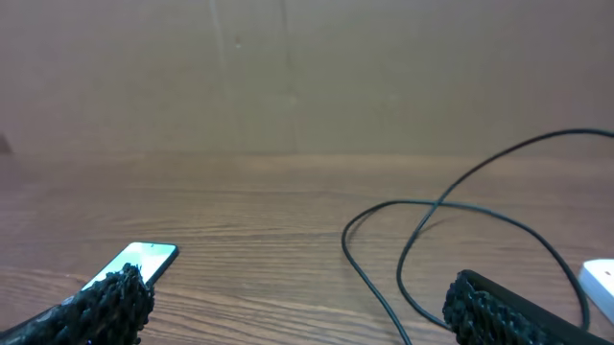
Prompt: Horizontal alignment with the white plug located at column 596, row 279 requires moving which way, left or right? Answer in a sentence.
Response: To reach the white plug located at column 596, row 279, the hand has to go right.

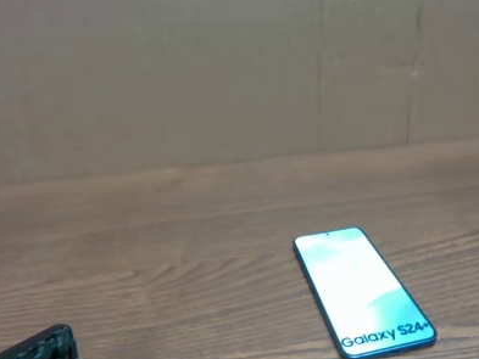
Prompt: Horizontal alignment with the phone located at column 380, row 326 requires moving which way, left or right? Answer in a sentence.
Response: To reach the phone located at column 380, row 326, the hand has to go right.

